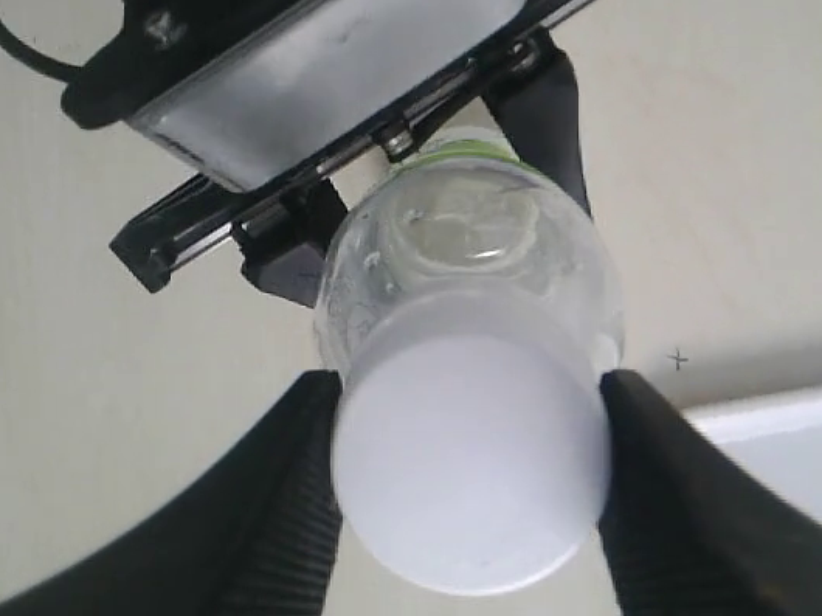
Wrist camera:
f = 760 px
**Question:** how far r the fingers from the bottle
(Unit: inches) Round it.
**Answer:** 1 inch

